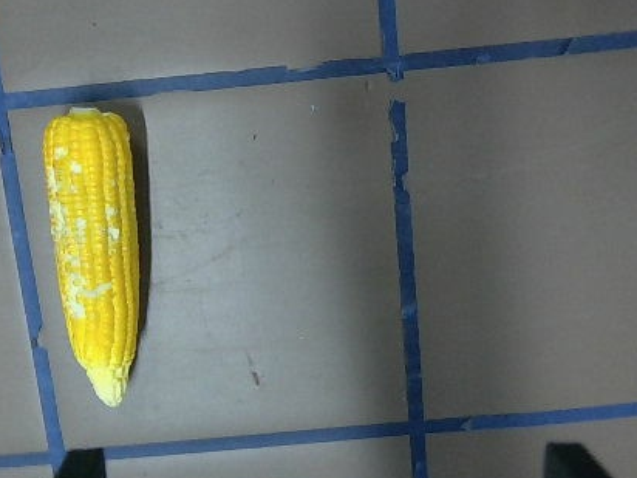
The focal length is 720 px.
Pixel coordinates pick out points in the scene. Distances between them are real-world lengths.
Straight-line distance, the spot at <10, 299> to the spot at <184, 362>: 12 cm.
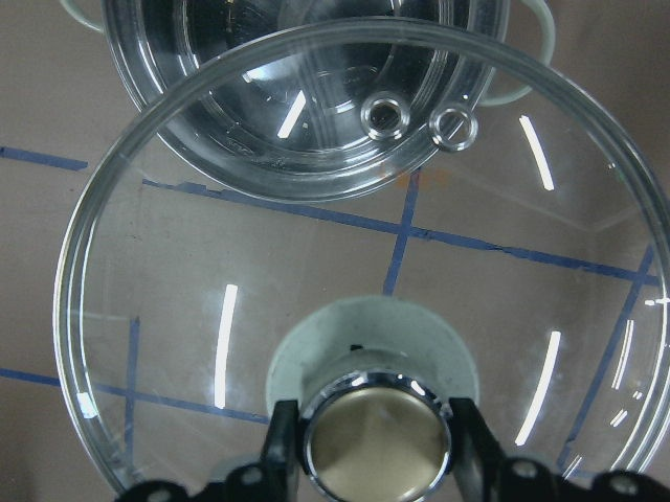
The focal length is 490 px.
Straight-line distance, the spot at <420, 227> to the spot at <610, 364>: 25 cm.
